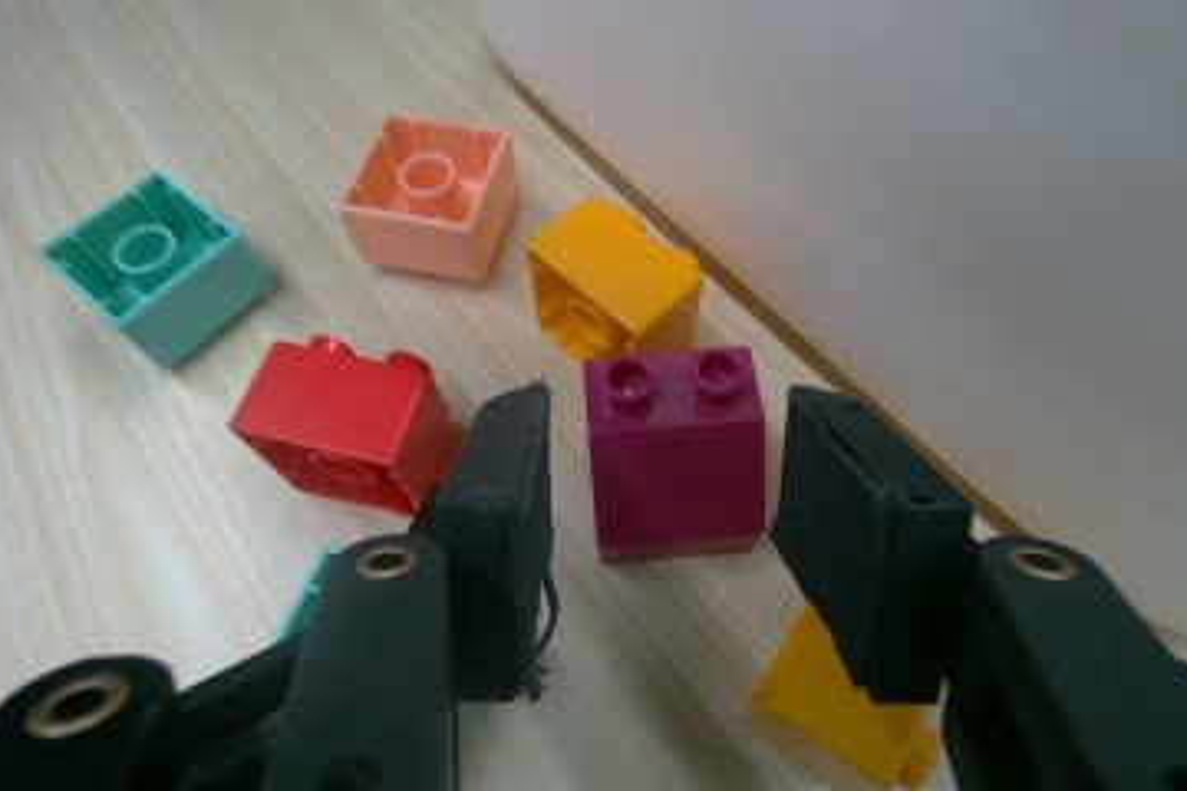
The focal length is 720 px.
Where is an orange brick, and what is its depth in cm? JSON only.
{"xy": [618, 278], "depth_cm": 13.9}
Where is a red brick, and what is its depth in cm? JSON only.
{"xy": [337, 416], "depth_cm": 12.5}
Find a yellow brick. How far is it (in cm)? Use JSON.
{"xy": [839, 706], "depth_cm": 10.2}
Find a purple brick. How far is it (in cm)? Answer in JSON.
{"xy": [674, 446], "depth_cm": 12.2}
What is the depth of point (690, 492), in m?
0.127
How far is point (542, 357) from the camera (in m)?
0.166
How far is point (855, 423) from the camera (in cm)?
8.8
